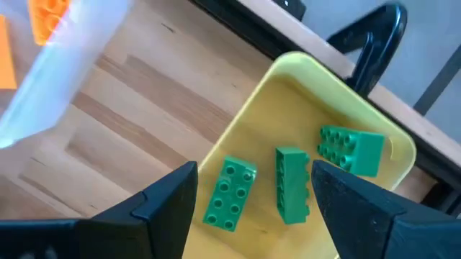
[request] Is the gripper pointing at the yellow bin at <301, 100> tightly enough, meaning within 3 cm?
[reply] no
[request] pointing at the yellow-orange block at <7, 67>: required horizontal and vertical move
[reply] 21.1 cm to the left, 3.5 cm up
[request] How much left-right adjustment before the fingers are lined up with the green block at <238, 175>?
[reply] 0.8 cm to the left
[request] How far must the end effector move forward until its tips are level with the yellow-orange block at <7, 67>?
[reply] 11.4 cm
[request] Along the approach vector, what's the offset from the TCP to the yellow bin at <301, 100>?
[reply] 12.6 cm
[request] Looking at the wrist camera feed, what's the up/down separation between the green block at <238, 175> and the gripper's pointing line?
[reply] 5.7 cm down
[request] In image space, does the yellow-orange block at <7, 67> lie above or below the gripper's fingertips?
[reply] above
